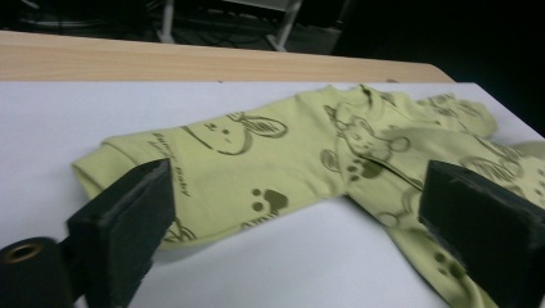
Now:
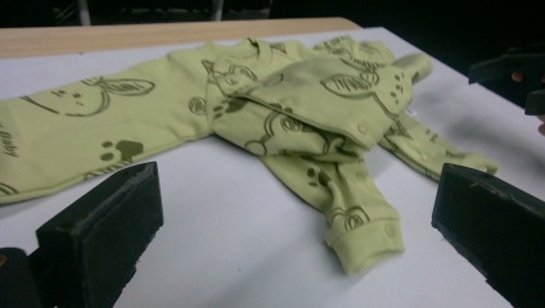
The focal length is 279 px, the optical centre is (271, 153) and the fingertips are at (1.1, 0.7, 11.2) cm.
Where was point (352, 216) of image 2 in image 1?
out of view
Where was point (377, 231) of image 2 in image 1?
out of view
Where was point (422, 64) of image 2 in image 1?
out of view
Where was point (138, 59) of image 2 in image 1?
[267, 95]
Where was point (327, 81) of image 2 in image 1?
[466, 163]
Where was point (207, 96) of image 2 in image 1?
[338, 151]
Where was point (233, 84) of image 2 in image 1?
[358, 139]
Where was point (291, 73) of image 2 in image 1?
[419, 141]
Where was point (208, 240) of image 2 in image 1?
out of view
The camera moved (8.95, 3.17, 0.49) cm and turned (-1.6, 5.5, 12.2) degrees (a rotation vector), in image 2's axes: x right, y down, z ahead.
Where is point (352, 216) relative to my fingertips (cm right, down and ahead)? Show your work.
Match in image 1: out of view, so can't triangulate
Depth by eye ≈ 18.2 cm
Right of the camera = (x − centre x) × depth ÷ focal length = (352 − 271) × 18.2 ÷ 279 = 5.3 cm
Down from the camera = (y − centre y) × depth ÷ focal length = (216 − 153) × 18.2 ÷ 279 = 4.1 cm
Offset = (right, down, depth) − fingertips = (5.3, 4.1, 18.2) − (1.1, 0.7, 11.2) = (4.2, 3.4, 7.0) cm
Is that point where the fingertips would close? no
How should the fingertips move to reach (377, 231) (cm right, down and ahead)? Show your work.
Match in image 1: out of view, so can't triangulate
Depth by eye ≈ 19.1 cm
Right of the camera = (x − centre x) × depth ÷ focal length = (377 − 271) × 19.1 ÷ 279 = 7.3 cm
Down from the camera = (y − centre y) × depth ÷ focal length = (231 − 153) × 19.1 ÷ 279 = 5.3 cm
Offset = (right, down, depth) − fingertips = (7.3, 5.3, 19.1) − (1.1, 0.7, 11.2) = (6.2, 4.6, 7.9) cm
Is that point where the fingertips would close? no
